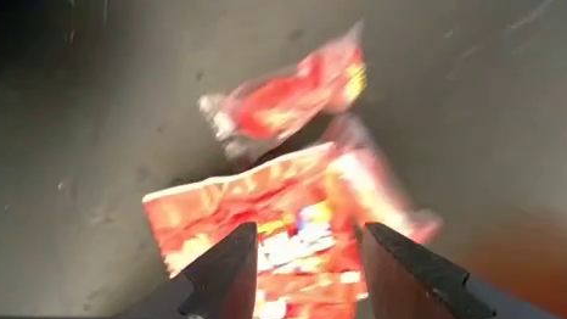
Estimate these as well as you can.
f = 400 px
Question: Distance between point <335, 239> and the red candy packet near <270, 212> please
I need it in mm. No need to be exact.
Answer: Roughly 30 mm.

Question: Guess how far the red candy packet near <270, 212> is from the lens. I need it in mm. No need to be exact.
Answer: Roughly 163 mm.

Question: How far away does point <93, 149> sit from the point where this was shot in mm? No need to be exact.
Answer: Roughly 171 mm.

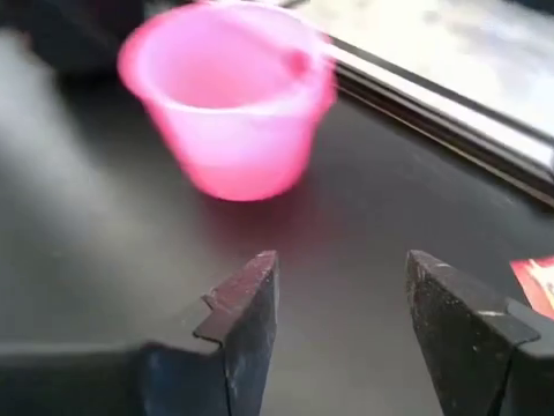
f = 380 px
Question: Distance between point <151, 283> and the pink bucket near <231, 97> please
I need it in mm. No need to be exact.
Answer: Roughly 187 mm.

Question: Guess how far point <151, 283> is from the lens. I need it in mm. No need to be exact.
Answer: Roughly 309 mm.

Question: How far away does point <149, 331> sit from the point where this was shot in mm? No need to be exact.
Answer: Roughly 287 mm.

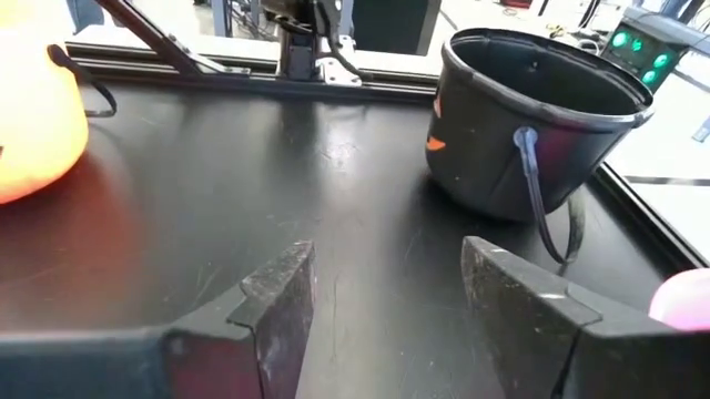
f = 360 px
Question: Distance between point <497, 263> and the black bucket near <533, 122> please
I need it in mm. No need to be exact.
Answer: Roughly 208 mm.

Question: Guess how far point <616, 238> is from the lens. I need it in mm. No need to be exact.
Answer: Roughly 364 mm.

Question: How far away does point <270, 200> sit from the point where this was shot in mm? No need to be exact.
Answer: Roughly 337 mm.

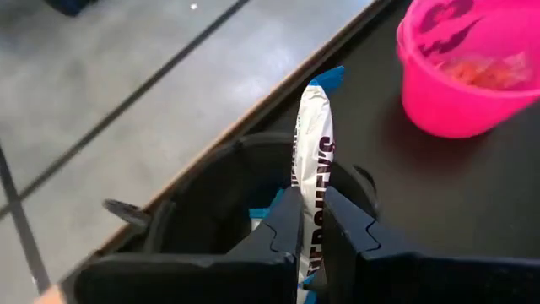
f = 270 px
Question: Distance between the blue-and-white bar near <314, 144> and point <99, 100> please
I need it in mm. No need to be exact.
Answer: Roughly 1956 mm.

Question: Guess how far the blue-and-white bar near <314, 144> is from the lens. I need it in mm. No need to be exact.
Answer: Roughly 92 mm.

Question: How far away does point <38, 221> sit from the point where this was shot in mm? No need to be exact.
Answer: Roughly 1472 mm.

